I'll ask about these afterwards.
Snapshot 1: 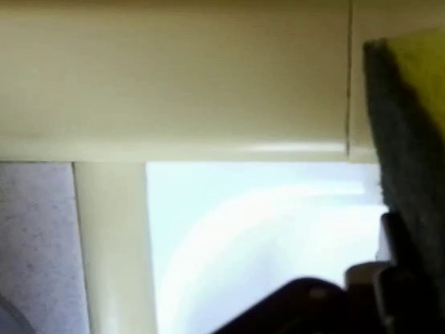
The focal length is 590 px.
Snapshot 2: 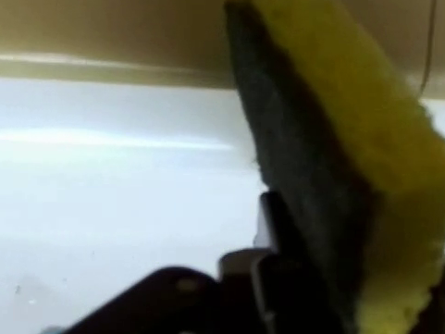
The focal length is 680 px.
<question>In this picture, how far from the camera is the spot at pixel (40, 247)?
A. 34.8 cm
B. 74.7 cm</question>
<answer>A</answer>
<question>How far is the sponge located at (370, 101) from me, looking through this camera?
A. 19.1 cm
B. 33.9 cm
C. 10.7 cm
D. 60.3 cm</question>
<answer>C</answer>
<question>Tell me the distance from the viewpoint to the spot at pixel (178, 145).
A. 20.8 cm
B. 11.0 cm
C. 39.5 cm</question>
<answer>A</answer>
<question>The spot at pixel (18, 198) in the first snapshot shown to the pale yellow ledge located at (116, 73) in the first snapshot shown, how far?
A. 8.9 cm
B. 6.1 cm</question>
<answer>B</answer>
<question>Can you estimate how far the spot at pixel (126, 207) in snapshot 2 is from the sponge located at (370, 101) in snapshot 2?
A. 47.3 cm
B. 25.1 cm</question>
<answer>B</answer>
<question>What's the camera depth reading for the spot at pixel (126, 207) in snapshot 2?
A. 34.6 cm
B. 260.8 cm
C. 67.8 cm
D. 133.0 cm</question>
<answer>A</answer>
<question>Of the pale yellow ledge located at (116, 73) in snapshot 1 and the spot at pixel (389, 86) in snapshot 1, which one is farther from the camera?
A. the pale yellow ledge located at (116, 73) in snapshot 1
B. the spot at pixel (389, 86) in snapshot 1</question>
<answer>A</answer>
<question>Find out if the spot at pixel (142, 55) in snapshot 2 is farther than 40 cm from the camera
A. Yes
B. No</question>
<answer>B</answer>
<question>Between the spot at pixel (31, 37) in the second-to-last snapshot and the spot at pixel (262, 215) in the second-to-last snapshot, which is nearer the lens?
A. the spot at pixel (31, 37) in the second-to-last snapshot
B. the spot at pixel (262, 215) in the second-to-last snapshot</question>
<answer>A</answer>
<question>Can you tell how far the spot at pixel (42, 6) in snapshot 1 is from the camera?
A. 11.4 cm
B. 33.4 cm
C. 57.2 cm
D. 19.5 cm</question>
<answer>D</answer>
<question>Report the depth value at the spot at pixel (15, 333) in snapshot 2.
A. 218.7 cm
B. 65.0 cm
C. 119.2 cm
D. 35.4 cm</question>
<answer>D</answer>
